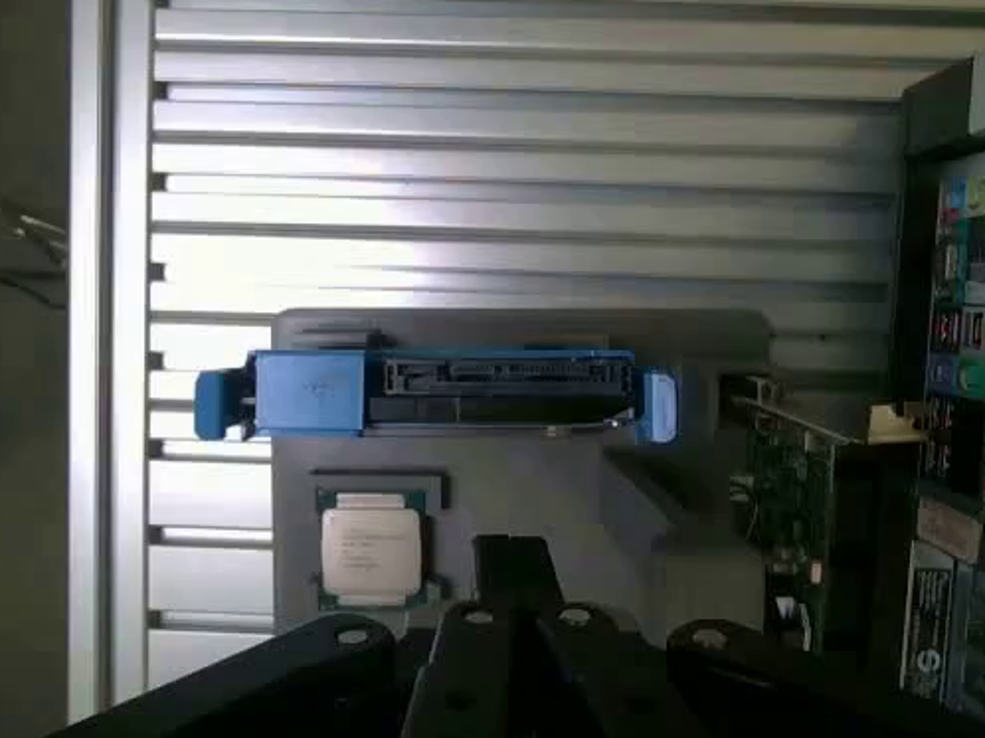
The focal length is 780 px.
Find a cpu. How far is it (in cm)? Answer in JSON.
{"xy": [368, 553], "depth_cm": 33.0}
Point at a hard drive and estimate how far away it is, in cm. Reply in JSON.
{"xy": [446, 394], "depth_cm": 19.2}
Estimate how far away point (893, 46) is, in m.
0.34
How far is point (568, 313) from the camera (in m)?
0.34
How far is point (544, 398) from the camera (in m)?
0.19
